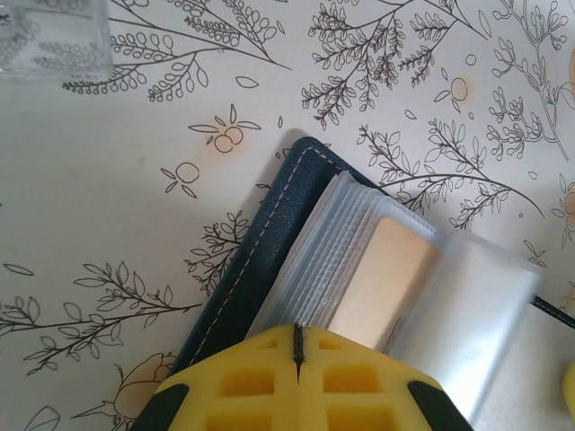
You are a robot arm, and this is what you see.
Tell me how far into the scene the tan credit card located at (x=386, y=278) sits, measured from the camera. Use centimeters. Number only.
10.5
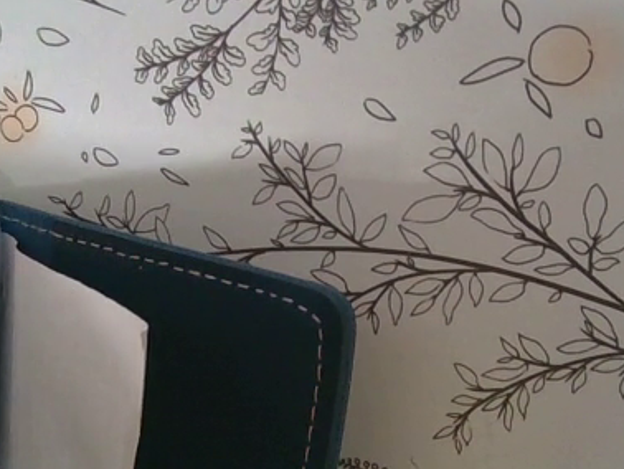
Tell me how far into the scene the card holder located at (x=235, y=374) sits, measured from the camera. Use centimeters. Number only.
10.3
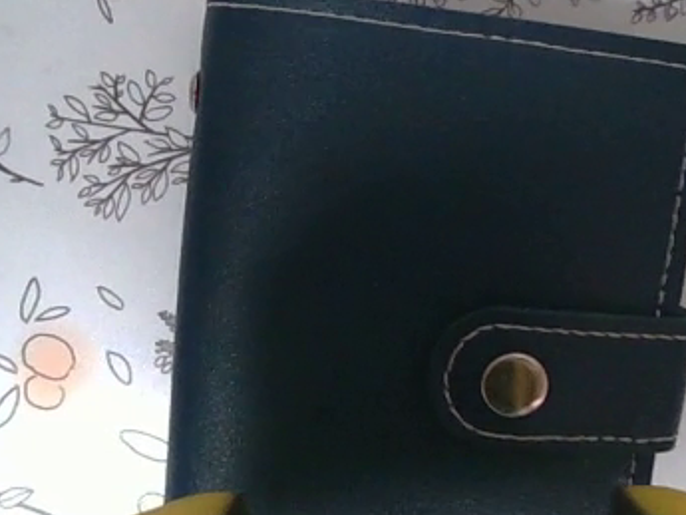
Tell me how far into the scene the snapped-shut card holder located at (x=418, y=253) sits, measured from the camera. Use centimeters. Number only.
11.3
